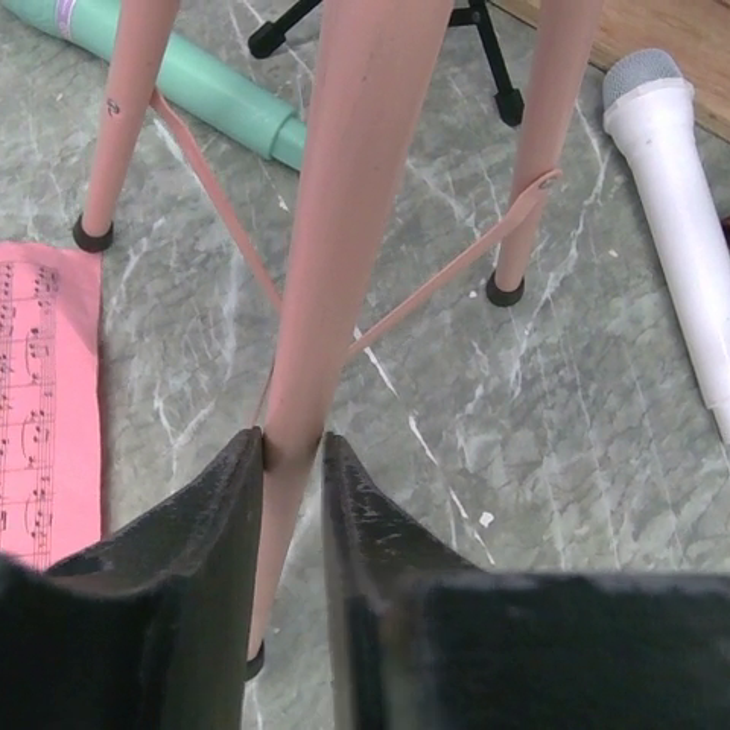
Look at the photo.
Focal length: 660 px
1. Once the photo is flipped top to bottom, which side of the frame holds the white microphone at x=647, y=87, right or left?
Right
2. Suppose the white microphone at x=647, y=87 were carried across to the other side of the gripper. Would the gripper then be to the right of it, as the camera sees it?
Yes
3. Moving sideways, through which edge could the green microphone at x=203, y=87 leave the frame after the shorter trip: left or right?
Left
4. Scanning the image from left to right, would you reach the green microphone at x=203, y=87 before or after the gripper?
Before
